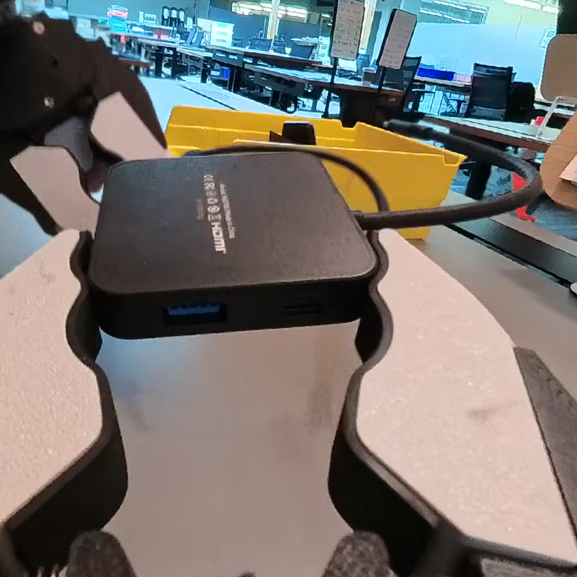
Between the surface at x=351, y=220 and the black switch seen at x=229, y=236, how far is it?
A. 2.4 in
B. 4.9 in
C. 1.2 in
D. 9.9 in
C.
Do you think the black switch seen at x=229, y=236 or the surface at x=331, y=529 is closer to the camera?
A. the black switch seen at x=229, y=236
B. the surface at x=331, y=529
A.
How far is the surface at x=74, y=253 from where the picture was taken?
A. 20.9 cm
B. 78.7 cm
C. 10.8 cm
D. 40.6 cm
C.
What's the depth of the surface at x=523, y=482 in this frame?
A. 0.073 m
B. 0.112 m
A.
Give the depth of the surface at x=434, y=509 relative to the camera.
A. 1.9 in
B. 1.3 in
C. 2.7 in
C.
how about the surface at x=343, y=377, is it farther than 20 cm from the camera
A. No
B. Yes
B.
